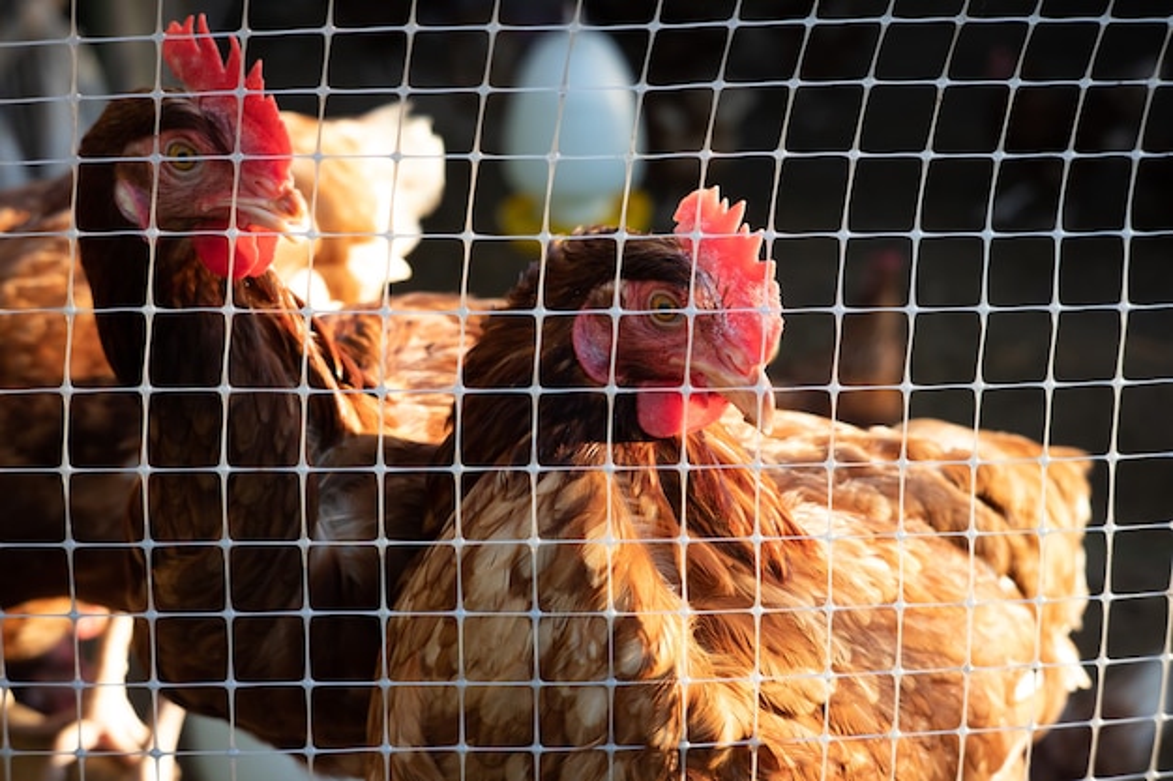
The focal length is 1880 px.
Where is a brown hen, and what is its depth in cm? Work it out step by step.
Pixel: (238, 418)
Edge pixels: (171, 30), (317, 766)
Span in pixels = √((317 − 171)² + (766 − 30)²) = 750 px
Physical span ≈ 28.0 cm
Distance = focal length × physical span / span in pixels = 1880 × 28.0 / 750 = 70.2 cm
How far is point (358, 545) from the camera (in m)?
0.692
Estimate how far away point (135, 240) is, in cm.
69.1
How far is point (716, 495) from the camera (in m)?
0.637
